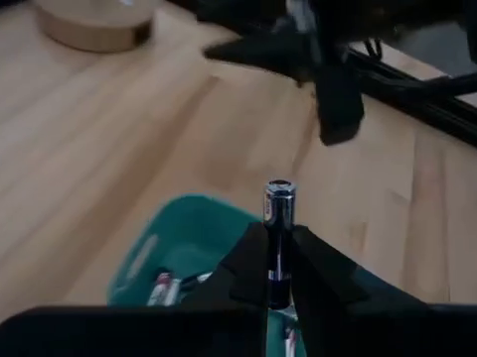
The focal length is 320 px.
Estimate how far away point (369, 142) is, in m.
0.406
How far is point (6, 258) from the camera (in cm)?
22.6
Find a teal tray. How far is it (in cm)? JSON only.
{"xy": [195, 231], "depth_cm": 24.9}
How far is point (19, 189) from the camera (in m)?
0.257
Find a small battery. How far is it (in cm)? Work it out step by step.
Pixel: (280, 188)
Opposite edges: (273, 308), (280, 180)
Size in pixels = sqrt((280 - 273)^2 + (308 - 180)^2) = 128 px
Actual size: about 4.0 cm
Distance from the camera = focal length * actual size / size in pixels = 320 * 4.0 / 128 = 10.0 cm
